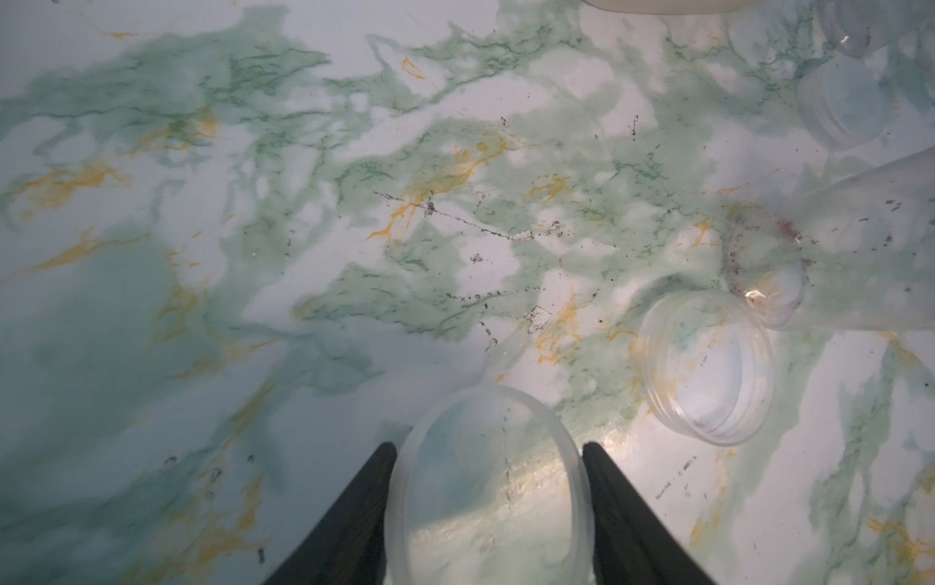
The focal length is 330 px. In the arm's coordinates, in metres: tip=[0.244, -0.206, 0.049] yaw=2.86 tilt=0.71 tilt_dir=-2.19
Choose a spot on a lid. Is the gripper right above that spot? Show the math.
Lid: pixel (486, 502)
Going straight down, the gripper lands at: (458, 430)
Offset right in the picture: about 0.012 m
Offset up in the picture: about -0.026 m
Picture right, in the arm's axes = (cos(yaw), sin(yaw)) = (cos(2.86), sin(2.86)) = (-0.961, 0.278)
Picture up, in the arm's axes = (-sin(yaw), cos(yaw)) = (-0.278, -0.961)
Move = offset right * picture right + offset up * picture up = 0.012 * (-0.961, 0.278) + (-0.026) * (-0.278, -0.961) = (-0.004, 0.028) m
Goal = tip + move = (0.244, -0.206) + (-0.004, 0.028) = (0.240, -0.178) m
Distance to move = sqrt((-0.004)^2 + 0.028^2) = 0.028 m
Lined up (within 0.02 m)? 0.028 >= 0.02, so no
